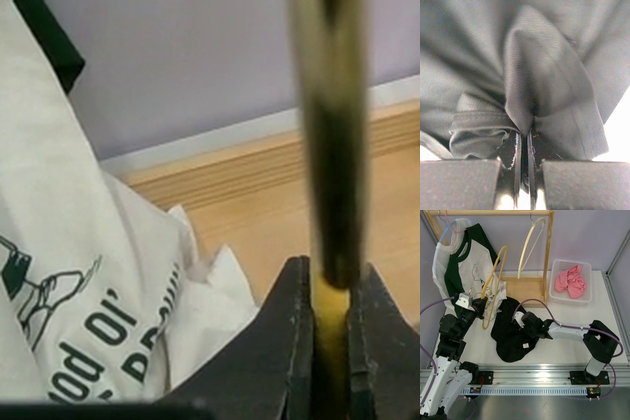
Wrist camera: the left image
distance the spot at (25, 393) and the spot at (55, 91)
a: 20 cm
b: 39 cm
a
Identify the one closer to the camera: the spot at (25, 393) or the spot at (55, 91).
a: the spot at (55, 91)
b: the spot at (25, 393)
b
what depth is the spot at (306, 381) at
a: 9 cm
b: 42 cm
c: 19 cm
a
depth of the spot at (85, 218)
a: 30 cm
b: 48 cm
b
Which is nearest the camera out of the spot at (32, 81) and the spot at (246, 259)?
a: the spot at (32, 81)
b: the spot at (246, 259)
a
